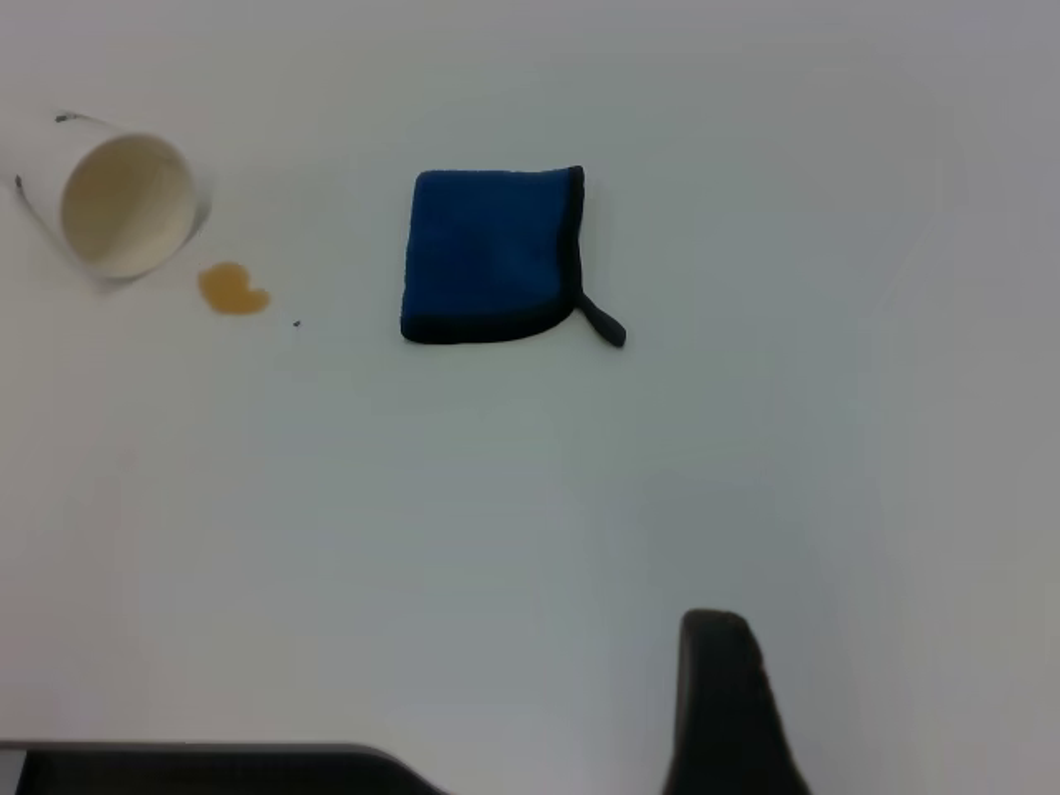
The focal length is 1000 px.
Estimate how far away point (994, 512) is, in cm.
50.9
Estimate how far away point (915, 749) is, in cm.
45.2
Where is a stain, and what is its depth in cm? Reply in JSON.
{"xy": [232, 292], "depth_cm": 61.7}
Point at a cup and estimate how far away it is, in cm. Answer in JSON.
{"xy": [118, 202], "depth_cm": 62.3}
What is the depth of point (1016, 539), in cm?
50.0
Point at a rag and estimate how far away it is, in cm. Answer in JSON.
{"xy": [491, 254], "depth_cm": 60.2}
